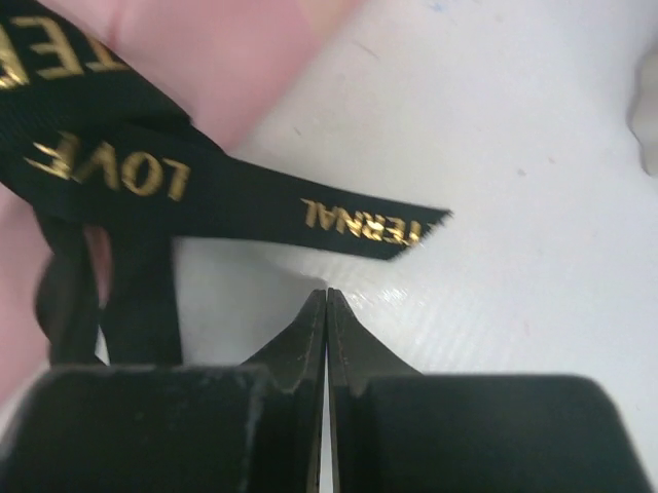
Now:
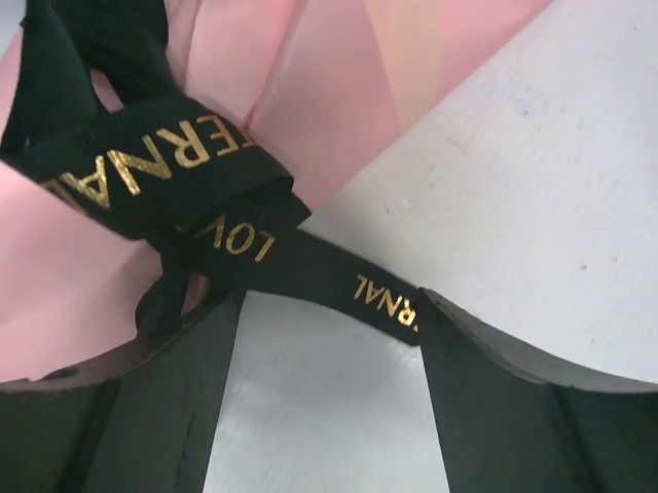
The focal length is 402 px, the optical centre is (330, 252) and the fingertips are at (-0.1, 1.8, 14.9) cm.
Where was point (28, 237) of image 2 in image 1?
out of view
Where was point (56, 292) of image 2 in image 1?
out of view
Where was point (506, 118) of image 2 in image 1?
[419, 17]
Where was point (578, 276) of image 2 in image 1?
[516, 184]
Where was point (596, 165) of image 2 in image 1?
[520, 61]
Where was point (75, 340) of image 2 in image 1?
out of view
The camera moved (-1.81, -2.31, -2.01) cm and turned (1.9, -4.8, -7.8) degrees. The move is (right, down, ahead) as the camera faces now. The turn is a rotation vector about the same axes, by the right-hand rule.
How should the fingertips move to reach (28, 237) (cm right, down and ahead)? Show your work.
Match in image 1: out of view, so can't triangulate
Estimated depth ≈ 14.7 cm
Right of the camera ≈ -11.2 cm
Down from the camera ≈ -0.5 cm
From the fingertips = (right, down, depth) - fingertips = (-11.2, -0.5, 14.7) - (-0.1, 1.8, 14.9) = (-11.1, -2.3, -0.2) cm
Between the fingers? no
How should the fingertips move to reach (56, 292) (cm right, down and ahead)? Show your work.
Match in image 1: out of view, so can't triangulate
Estimated depth ≈ 14.9 cm
Right of the camera = (x - centre x) × depth / focal length = (56 - 330) × 14.9 / 402 = -10.2 cm
Down from the camera = (y - centre y) × depth / focal length = (292 - 252) × 14.9 / 402 = 1.5 cm
From the fingertips = (right, down, depth) - fingertips = (-10.2, 1.5, 14.9) - (-0.1, 1.8, 14.9) = (-10.1, -0.3, 0.0) cm
Between the fingers? no
